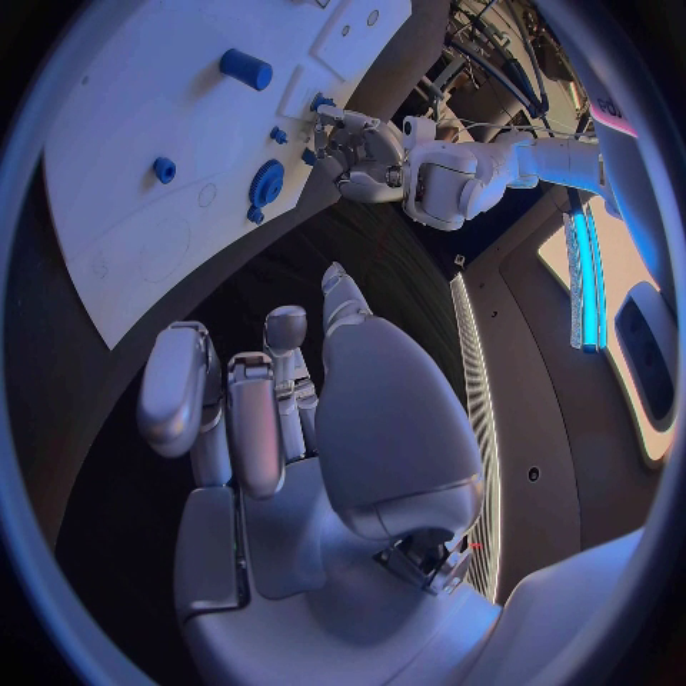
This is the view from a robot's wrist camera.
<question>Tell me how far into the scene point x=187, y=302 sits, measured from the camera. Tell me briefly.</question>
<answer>About 0.24 meters.</answer>
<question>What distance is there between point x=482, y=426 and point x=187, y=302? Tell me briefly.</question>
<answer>It's about 1.81 meters.</answer>
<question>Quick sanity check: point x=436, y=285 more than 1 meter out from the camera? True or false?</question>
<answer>true</answer>
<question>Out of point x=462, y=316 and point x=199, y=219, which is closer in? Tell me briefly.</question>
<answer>That's point x=199, y=219.</answer>
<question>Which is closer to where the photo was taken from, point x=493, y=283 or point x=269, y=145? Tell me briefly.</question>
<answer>Pretty sure it's point x=269, y=145.</answer>
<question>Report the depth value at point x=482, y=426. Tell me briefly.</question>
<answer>That's 1.23 meters.</answer>
